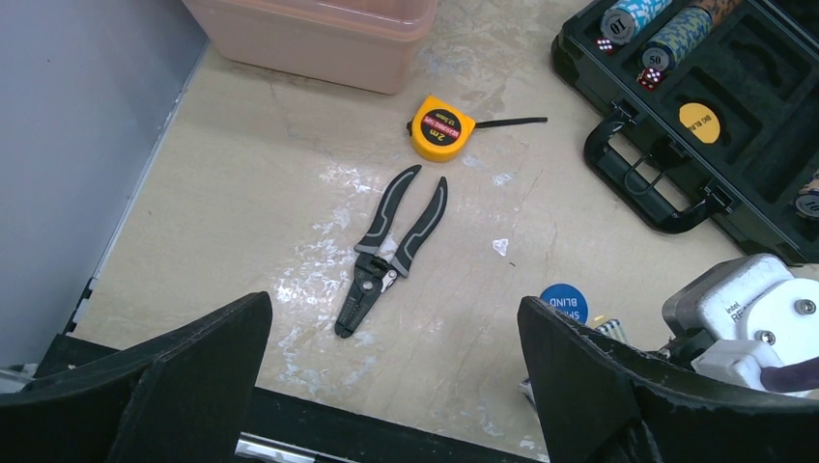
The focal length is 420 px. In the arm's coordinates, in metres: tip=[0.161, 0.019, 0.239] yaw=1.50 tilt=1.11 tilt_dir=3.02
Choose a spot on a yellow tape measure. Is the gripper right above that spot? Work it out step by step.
Yellow tape measure: at (441, 127)
Where the gripper would land: (376, 330)
Error right in the picture ≈ 0.058 m
Error up in the picture ≈ 0.193 m
Picture right, in the arm's axes = (cos(yaw), sin(yaw)) = (cos(1.50), sin(1.50)) = (0.071, 0.997)
Picture up, in the arm's axes = (-sin(yaw), cos(yaw)) = (-0.997, 0.071)
Move = error right · picture right + error up · picture up = 0.058 · (0.071, 0.997) + 0.193 · (-0.997, 0.071) = (-0.188, 0.072) m
New position = tip + move = (0.161, 0.019) + (-0.188, 0.072) = (-0.027, 0.091) m
Distance to move = √((-0.188)² + 0.072²) = 0.201 m
Lined up (within 0.02 m)? 0.201 ≥ 0.02, so no
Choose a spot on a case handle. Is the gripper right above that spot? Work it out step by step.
Case handle: at (672, 221)
Where the gripper would land: (376, 330)
Error right in the picture ≈ 0.290 m
Error up in the picture ≈ 0.108 m
Picture right, in the arm's axes = (cos(yaw), sin(yaw)) = (cos(1.50), sin(1.50)) = (0.071, 0.997)
Picture up, in the arm's axes = (-sin(yaw), cos(yaw)) = (-0.997, 0.071)
Move = error right · picture right + error up · picture up = 0.290 · (0.071, 0.997) + 0.108 · (-0.997, 0.071) = (-0.087, 0.297) m
New position = tip + move = (0.161, 0.019) + (-0.087, 0.297) = (0.074, 0.316) m
Distance to move = √((-0.087)² + 0.297²) = 0.309 m
Lined up (within 0.02 m)? 0.309 ≥ 0.02, so no
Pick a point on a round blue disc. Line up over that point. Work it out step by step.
Round blue disc: at (561, 294)
Where the gripper would land: (376, 330)
Error right in the picture ≈ 0.177 m
Error up in the picture ≈ 0.035 m
Picture right, in the arm's axes = (cos(yaw), sin(yaw)) = (cos(1.50), sin(1.50)) = (0.071, 0.997)
Picture up, in the arm's axes = (-sin(yaw), cos(yaw)) = (-0.997, 0.071)
Move = error right · picture right + error up · picture up = 0.177 · (0.071, 0.997) + 0.035 · (-0.997, 0.071) = (-0.022, 0.179) m
New position = tip + move = (0.161, 0.019) + (-0.022, 0.179) = (0.139, 0.198) m
Distance to move = √((-0.022)² + 0.179²) = 0.180 m
Lined up to begin with (within 0.02 m)? 0.180 ≥ 0.02, so no
